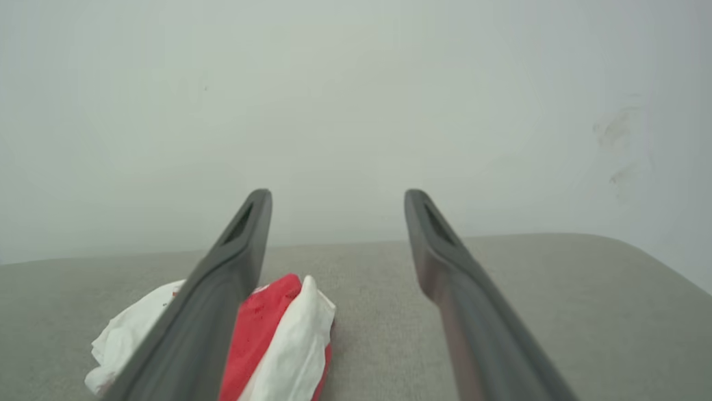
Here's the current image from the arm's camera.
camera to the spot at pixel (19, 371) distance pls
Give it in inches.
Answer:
11.9 inches
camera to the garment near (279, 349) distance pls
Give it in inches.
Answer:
9.2 inches
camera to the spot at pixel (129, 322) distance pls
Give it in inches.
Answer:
12.8 inches
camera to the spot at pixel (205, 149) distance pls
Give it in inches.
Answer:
25.0 inches
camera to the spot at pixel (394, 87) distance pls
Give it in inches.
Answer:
22.9 inches
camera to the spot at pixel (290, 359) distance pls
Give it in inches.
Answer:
9.2 inches
